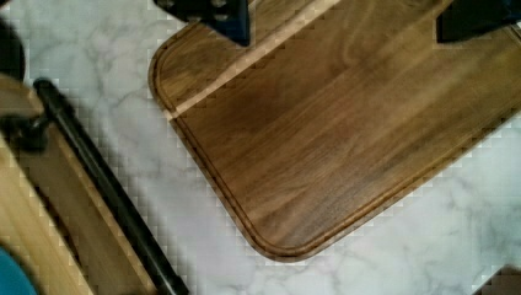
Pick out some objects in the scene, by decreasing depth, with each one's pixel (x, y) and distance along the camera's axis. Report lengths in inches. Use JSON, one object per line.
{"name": "wooden cutting board", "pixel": [361, 106], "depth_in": 17.0}
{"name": "wooden drawer", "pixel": [62, 230], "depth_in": 13.3}

